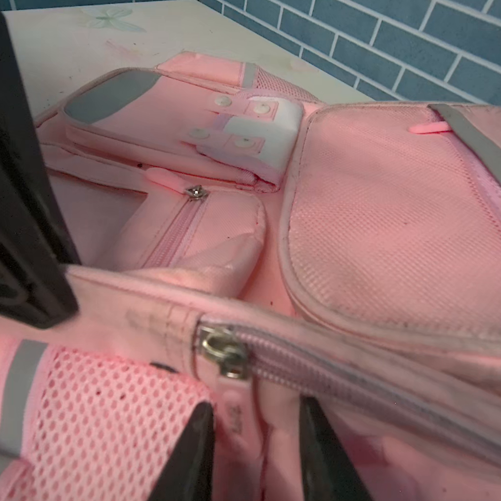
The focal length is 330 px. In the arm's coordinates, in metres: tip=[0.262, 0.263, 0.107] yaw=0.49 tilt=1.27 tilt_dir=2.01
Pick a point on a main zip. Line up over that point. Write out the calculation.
Main zip: at (312, 372)
Going straight down, the gripper lands at: (248, 416)
Gap right in the picture ≈ 0.014 m
Gap up in the picture ≈ 0.005 m
Picture right, in the arm's axes = (cos(yaw), sin(yaw)) = (cos(0.49), sin(0.49)) = (0.882, 0.471)
Picture up, in the arm's axes = (-sin(yaw), cos(yaw)) = (-0.471, 0.882)
Move = gap right × picture right + gap up × picture up = 0.014 × (0.882, 0.471) + 0.005 × (-0.471, 0.882) = (0.010, 0.011) m
Target = tip + move = (0.262, 0.263) + (0.010, 0.011) = (0.272, 0.274) m
Length of the move = √(0.010² + 0.011²) = 0.015 m
Already lined up (within 0.02 m)? 0.015 < 0.02, so yes
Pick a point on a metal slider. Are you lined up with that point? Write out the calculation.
Metal slider: at (221, 352)
Going straight down, the gripper lands at: (248, 416)
Gap right in the picture ≈ -0.010 m
Gap up in the picture ≈ 0.009 m
Picture right, in the arm's axes = (cos(yaw), sin(yaw)) = (cos(0.49), sin(0.49)) = (0.882, 0.471)
Picture up, in the arm's axes = (-sin(yaw), cos(yaw)) = (-0.471, 0.882)
Move = gap right × picture right + gap up × picture up = -0.010 × (0.882, 0.471) + 0.009 × (-0.471, 0.882) = (-0.013, 0.003) m
Target = tip + move = (0.262, 0.263) + (-0.013, 0.003) = (0.249, 0.266) m
Length of the move = √((-0.013)² + 0.003²) = 0.013 m
Lined up (within 0.02 m)? 0.013 < 0.02, so yes
